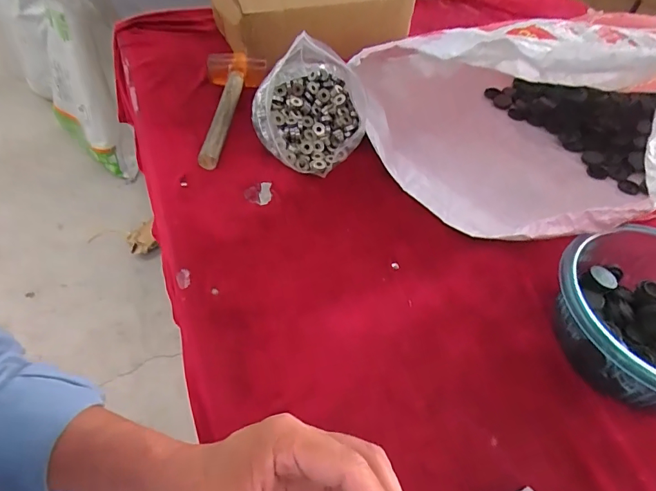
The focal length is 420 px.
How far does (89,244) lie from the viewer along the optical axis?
142.1cm

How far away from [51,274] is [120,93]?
718 millimetres

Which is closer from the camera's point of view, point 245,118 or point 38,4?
point 245,118

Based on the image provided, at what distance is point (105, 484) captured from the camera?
27.6cm

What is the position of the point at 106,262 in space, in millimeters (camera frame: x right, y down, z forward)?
(-736, 58, 1404)

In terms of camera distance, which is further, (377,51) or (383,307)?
(377,51)

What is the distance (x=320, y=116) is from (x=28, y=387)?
1.781 ft

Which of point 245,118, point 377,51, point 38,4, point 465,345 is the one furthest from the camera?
point 38,4

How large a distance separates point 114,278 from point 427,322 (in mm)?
1184

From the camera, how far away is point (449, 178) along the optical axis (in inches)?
25.32

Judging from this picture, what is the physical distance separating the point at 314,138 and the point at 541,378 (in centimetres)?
46.1

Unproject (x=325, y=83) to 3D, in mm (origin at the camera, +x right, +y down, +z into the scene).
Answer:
(-5, -286, 745)

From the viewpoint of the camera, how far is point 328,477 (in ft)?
0.728

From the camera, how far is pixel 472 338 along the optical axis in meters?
0.493

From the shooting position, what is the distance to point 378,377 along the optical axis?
0.449 meters

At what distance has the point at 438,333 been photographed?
1.613 feet

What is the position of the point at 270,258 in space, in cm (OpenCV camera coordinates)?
(-7.3, 1.6, 53.9)

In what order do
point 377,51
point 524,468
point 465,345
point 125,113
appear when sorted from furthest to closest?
point 125,113 > point 377,51 > point 465,345 > point 524,468

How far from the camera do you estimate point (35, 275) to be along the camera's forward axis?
1.373 meters

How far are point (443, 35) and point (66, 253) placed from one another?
1.401 meters

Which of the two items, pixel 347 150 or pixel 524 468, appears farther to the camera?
pixel 347 150

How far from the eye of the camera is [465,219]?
2.011 feet

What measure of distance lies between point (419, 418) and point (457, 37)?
48.8cm
